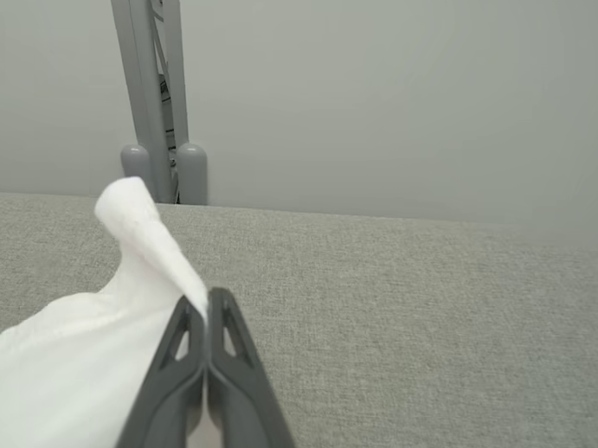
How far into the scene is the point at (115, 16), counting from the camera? about 16.1in
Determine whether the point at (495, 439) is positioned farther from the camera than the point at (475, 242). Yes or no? no
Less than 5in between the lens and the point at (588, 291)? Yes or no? no
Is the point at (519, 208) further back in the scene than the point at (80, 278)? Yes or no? yes
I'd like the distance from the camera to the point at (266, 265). about 10.8in
